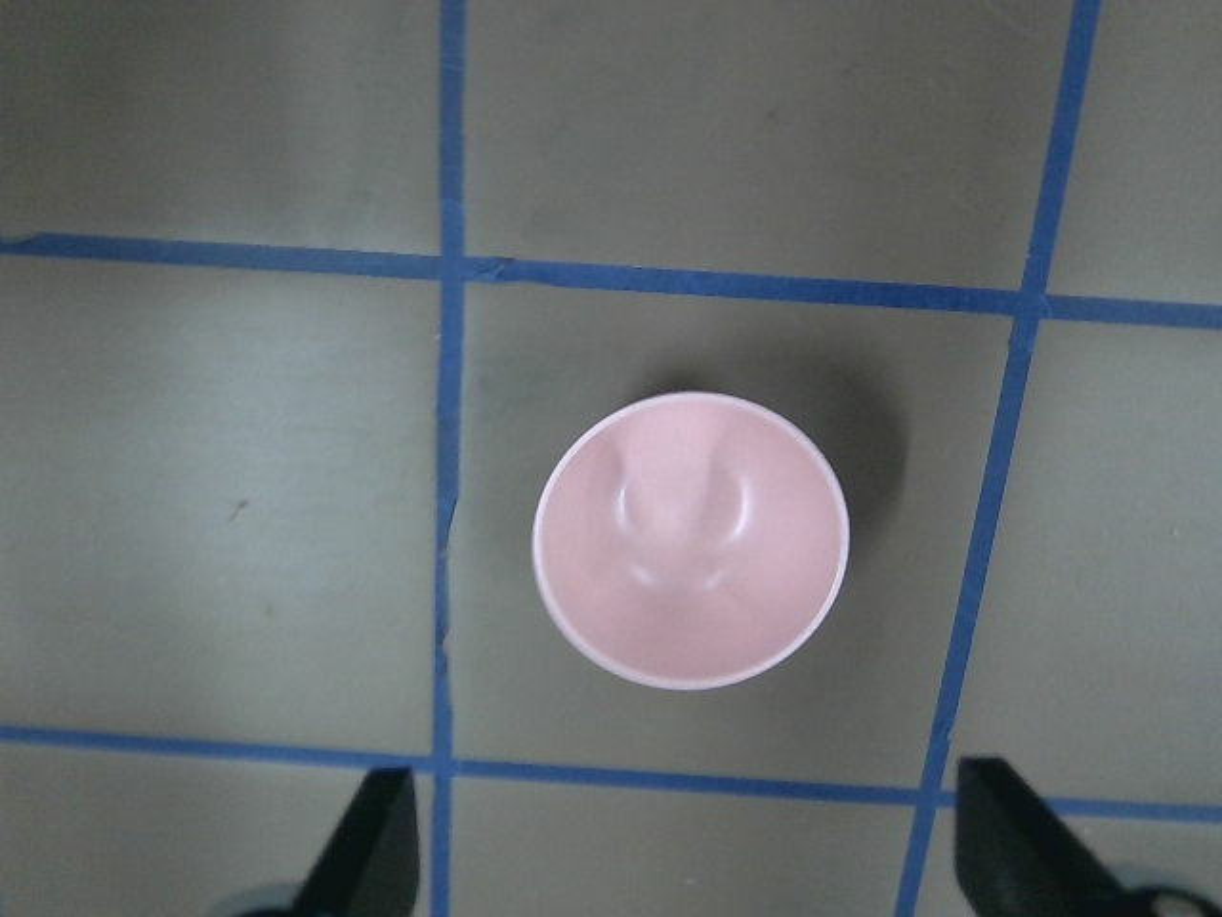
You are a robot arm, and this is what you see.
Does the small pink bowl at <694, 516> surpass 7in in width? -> no
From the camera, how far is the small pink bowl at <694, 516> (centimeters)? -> Depth: 39.0cm.
